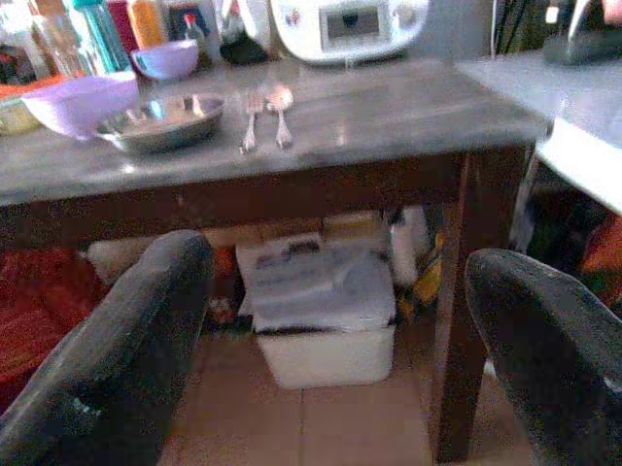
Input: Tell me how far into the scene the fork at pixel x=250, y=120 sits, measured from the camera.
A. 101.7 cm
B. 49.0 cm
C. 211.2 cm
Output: B
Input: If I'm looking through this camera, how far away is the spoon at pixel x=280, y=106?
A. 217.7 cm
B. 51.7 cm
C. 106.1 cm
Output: B
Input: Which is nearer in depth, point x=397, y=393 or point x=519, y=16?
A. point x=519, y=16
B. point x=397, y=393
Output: A
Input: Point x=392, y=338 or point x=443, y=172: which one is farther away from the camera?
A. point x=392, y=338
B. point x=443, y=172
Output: A
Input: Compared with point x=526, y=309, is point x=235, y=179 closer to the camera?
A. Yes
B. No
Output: B
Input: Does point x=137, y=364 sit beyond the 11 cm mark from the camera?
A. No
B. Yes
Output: A
